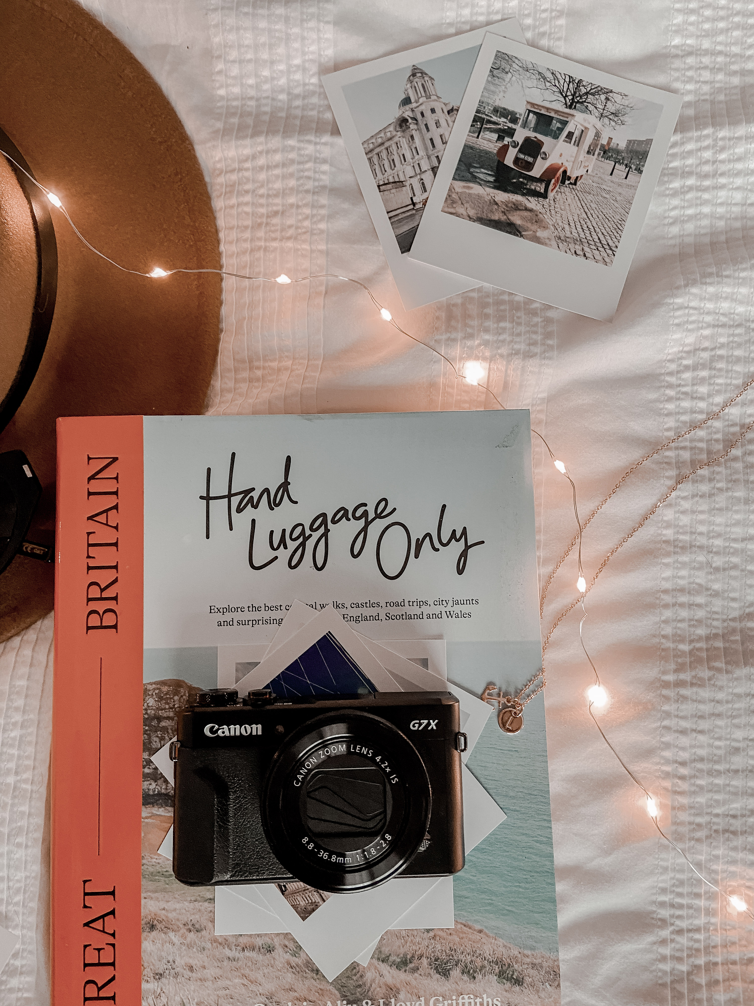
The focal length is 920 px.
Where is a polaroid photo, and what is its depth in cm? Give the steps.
Pixel: (406, 144)
Edges: (406, 309), (412, 49)
Size in the image = sqrt((412 - 406)^2 + (309 - 49)^2) = 260 px
Real size: about 11.0 cm
Depth = focal length * real size / size in the image = 920 * 11.0 / 260 = 38.9 cm
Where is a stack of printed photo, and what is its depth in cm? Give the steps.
Pixel: (504, 168)
Edges: (335, 114), (645, 210)
Size in the image = sqrt((645 - 335)^2 + (210 - 114)^2) = 325 px
Real size: about 13.8 cm
Depth = focal length * real size / size in the image = 920 * 13.8 / 325 = 39.1 cm
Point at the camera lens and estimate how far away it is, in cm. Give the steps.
Pixel: (347, 802)
Edges: (325, 888), (367, 713)
Size in the image = sqrt((367 - 325)^2 + (888 - 713)^2) = 180 px
Real size: about 6.5 cm
Depth = focal length * real size / size in the image = 920 * 6.5 / 180 = 33.2 cm
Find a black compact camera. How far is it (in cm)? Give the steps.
Pixel: (318, 790)
Edges: (175, 794), (460, 784)
Size in the image = sqrt((460 - 175)^2 + (794 - 784)^2) = 285 px
Real size: about 10.3 cm
Depth = focal length * real size / size in the image = 920 * 10.3 / 285 = 33.2 cm
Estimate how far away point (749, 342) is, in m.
0.39
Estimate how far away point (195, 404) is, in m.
0.38
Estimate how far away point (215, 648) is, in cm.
35.3
